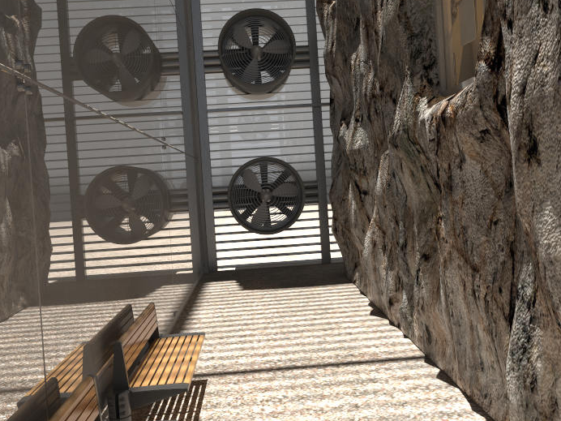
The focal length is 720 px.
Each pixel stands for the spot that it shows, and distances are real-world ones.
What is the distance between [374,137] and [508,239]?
4.96m

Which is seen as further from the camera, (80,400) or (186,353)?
(186,353)

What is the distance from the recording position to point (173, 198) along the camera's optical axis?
1062 cm

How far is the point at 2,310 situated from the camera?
333cm

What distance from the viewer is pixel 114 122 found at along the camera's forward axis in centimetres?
636

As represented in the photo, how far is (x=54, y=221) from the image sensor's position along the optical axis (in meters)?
4.27

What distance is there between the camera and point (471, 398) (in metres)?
5.95

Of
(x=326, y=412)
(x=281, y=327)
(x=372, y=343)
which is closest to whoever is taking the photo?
(x=326, y=412)

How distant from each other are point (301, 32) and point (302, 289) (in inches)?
248

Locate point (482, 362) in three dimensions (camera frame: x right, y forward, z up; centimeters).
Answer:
(160, 568, -120)

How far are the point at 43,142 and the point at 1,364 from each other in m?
1.38

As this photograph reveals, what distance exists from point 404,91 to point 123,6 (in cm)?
294

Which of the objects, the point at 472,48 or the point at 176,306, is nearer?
the point at 472,48

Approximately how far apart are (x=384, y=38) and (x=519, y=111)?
4322mm

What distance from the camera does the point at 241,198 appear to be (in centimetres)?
1590

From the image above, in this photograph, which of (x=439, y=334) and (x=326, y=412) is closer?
(x=326, y=412)

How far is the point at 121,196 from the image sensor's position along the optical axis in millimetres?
6454

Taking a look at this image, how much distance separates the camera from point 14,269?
3.51 metres

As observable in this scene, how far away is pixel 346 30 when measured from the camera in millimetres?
11498

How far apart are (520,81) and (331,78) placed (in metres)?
9.51

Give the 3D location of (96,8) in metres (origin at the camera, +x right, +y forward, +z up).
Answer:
(-1.50, 5.88, 1.65)

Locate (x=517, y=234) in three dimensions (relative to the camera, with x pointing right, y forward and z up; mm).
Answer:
(1598, 4800, -164)

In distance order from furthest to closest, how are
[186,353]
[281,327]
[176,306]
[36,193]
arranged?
[176,306], [281,327], [186,353], [36,193]
